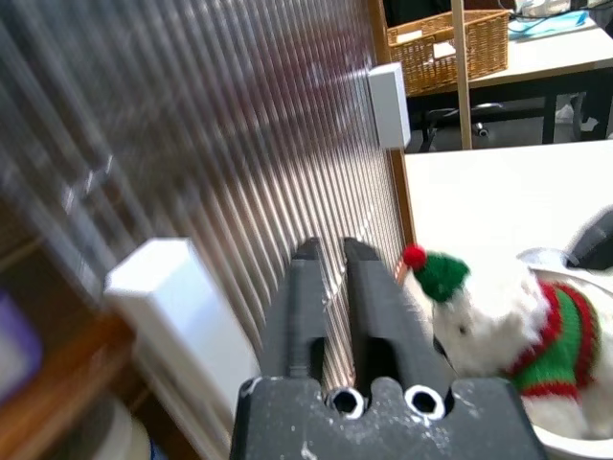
Input: Estimate the camera's range to the spot at pixel [45, 44]. Round it. Tell me briefly.
Output: Roughly 0.10 metres from the viewpoint.
Input: Is it more than 0.07 metres from the camera to the white door handle at [183, 307]? Answer yes or no.
Output: yes
Input: Which of these two is further from the camera: the spot at pixel [271, 89], the spot at pixel [207, 310]? Tell me briefly.
Output: It's the spot at pixel [271, 89].
Input: whats closer to the camera the spot at pixel [206, 356] or the spot at pixel [485, 358]
Tell me briefly.
Output: The spot at pixel [206, 356] is in front.
Input: I need the actual distance from the spot at pixel [206, 356] to the white door handle at [183, 307], not the on-screen one. Round it. Tell me briefly.
Output: About 0.02 metres apart.
Input: Estimate how far from the lens the spot at pixel [215, 147] is. Round it. Tell me briefly.
Output: Depth: 0.15 metres.
Input: the spot at pixel [87, 71] further than 0.3 metres from cam
Answer yes or no.
Output: no
Input: Judging from the image, how far is the spot at pixel [207, 310] from the spot at pixel [271, 89]? Round it. Tell me briefly.
Output: The distance is about 0.11 metres.
